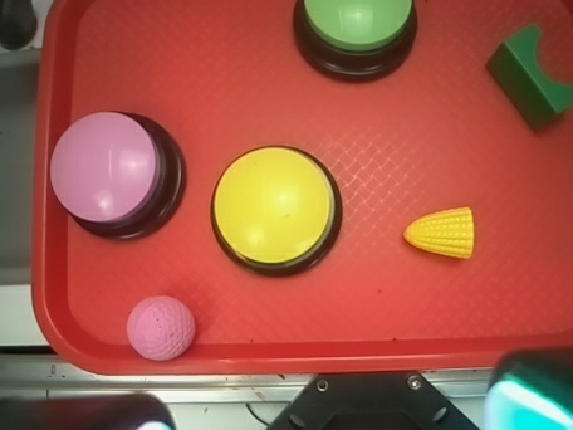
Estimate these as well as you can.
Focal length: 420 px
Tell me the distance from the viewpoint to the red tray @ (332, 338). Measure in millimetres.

286 millimetres.

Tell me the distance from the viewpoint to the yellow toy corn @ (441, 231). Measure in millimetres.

266 millimetres.

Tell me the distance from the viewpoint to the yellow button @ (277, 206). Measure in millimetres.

253 millimetres.

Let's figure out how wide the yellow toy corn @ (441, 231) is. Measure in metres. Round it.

0.03 metres.

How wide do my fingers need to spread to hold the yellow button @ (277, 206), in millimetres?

80 millimetres.

